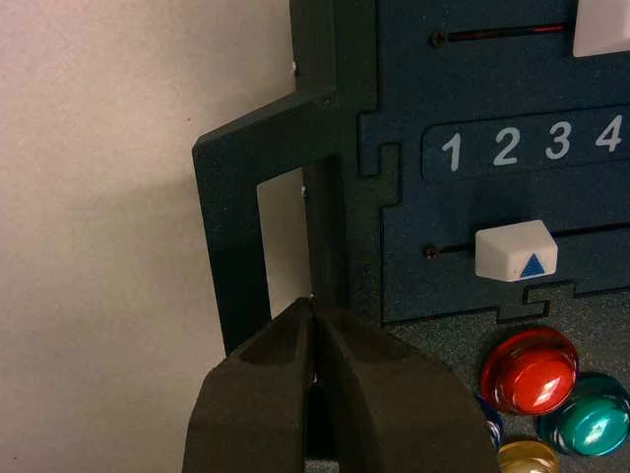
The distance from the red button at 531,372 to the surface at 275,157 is 10.5 cm.
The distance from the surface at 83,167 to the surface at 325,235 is 12.0 cm.
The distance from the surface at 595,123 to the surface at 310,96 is 7.8 cm.
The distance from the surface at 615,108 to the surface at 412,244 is 6.4 cm.
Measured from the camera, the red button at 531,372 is 13.9 cm away.
